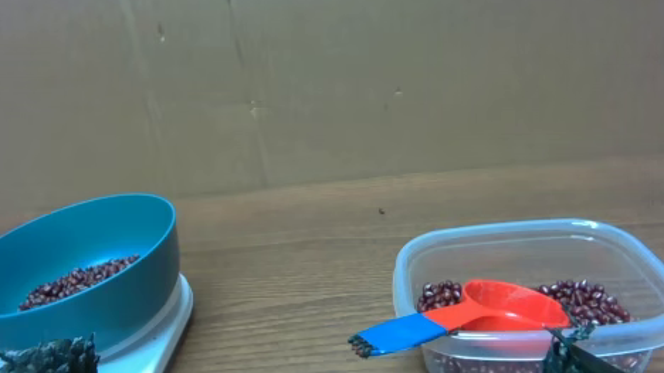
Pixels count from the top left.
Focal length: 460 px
Input: Find a red scoop. Give the pixel, then the depth in m. Answer "skip" if you can't see it.
Output: (494, 309), 0.282 metres
